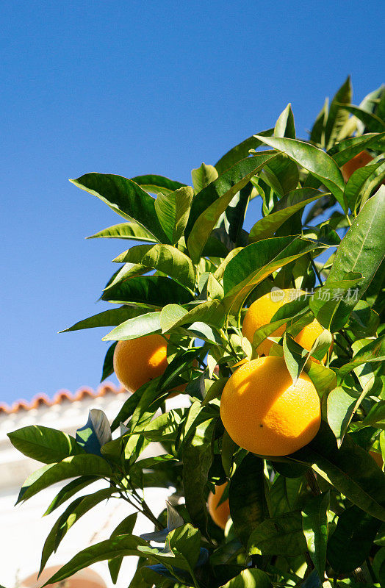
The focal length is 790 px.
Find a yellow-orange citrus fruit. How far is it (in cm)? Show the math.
Position in the image: (270, 408)
Opposite edges: (228, 380), (313, 436)
Size in the image = sqrt((313 - 228)^2 + (436 - 380)^2) = 102 px
Physical size: about 7.6 cm
Distance from the camera = focal length * physical size / size in the image = 790 * 7.6 / 102 = 58.9 cm
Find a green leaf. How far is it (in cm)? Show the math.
Position in the image: (198, 470)
Opposite edges: (194, 524), (201, 422)
Size in the image = sqrt((201 - 194)^2 + (524 - 422)^2) = 102 px
Physical size: about 8.6 cm
Distance from the camera = focal length * physical size / size in the image = 790 * 8.6 / 102 = 66.6 cm
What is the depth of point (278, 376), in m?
0.585
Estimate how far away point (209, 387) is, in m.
0.632
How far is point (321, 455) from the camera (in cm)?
60.6
